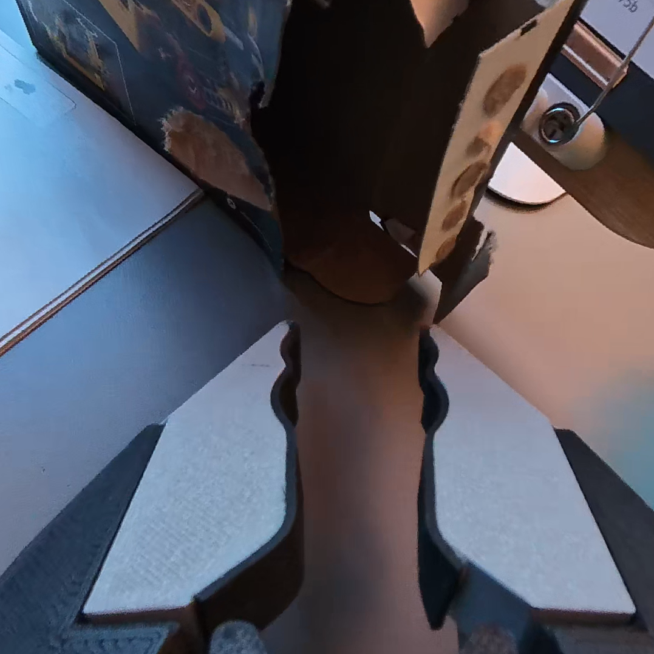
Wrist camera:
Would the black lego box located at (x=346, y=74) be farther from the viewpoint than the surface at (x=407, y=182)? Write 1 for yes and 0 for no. 0
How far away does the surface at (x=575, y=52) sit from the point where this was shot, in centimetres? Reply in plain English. The surface at (x=575, y=52) has a depth from the camera of 15.3 centimetres.
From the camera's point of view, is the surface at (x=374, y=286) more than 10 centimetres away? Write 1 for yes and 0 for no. 1
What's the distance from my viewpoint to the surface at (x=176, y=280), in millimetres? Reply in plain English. Seen from the camera, the surface at (x=176, y=280) lies at a depth of 178 millimetres.
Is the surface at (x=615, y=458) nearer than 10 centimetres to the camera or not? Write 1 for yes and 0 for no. 0
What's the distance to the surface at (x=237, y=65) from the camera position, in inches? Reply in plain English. The surface at (x=237, y=65) lies at roughly 5.3 inches from the camera.
